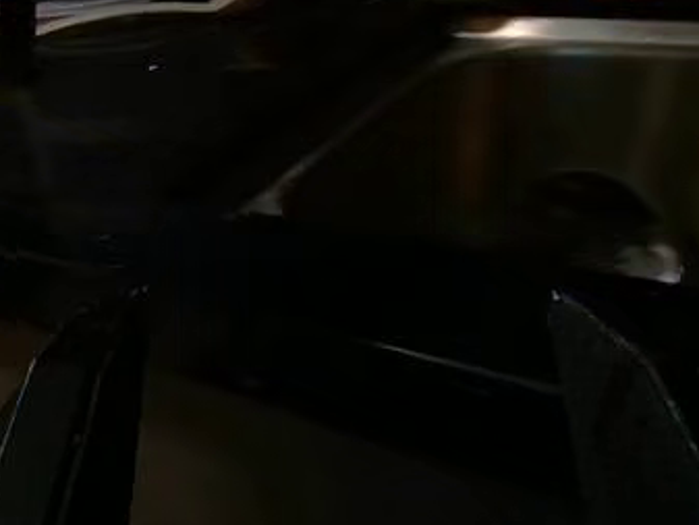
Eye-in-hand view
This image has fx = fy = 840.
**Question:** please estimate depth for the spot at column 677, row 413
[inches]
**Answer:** about 3.3 in

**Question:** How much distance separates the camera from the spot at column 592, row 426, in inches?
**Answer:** about 3.9 in

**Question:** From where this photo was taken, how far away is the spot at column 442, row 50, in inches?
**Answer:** about 25.8 in

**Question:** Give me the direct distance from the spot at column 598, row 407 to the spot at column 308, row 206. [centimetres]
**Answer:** about 38.5 cm

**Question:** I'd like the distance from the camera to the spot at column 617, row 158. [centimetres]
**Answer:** about 65.4 cm

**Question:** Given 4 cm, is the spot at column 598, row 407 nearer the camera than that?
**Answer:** no

